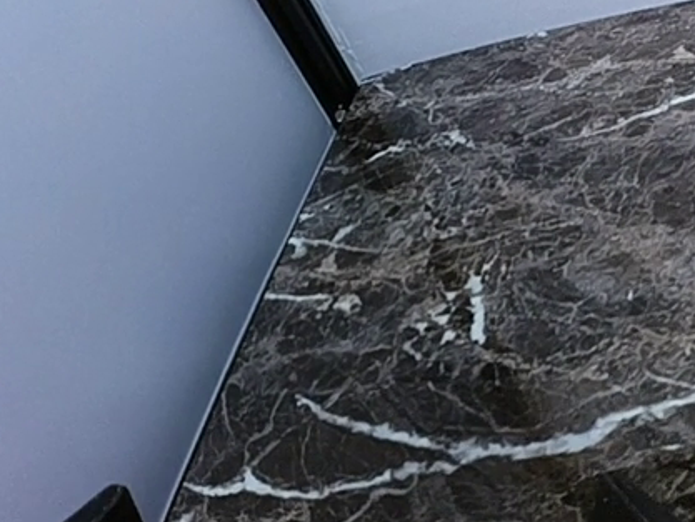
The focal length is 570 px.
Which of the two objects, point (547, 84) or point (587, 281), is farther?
point (547, 84)

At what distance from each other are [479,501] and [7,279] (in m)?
0.23

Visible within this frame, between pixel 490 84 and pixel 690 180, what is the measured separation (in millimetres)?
174

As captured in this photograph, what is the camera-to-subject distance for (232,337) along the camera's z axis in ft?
1.17

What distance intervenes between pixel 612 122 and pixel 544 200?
0.07m

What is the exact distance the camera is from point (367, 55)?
0.49m

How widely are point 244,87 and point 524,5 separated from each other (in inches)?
9.07

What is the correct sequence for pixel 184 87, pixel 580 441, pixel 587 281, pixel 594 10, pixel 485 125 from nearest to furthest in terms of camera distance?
pixel 580 441 < pixel 587 281 < pixel 485 125 < pixel 184 87 < pixel 594 10

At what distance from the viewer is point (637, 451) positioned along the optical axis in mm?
173

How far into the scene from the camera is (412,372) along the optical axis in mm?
245

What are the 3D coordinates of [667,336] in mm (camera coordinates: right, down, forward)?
(122, 31, 195)

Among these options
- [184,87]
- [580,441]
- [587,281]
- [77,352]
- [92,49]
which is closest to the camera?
[580,441]

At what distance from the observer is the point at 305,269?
0.33 metres

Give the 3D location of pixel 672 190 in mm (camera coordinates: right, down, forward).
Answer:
(152, -31, 237)

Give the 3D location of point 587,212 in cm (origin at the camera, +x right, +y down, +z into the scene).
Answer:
(11.5, -2.2, 25.6)

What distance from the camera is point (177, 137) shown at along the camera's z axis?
1.162ft

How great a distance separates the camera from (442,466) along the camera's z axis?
208 millimetres

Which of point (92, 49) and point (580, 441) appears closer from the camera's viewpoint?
point (580, 441)

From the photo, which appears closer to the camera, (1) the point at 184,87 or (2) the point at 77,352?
(2) the point at 77,352

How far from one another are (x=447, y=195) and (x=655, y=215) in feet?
0.39

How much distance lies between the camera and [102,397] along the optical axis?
274 mm

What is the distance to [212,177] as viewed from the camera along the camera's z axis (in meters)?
0.38

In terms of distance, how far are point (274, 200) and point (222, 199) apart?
5.7cm
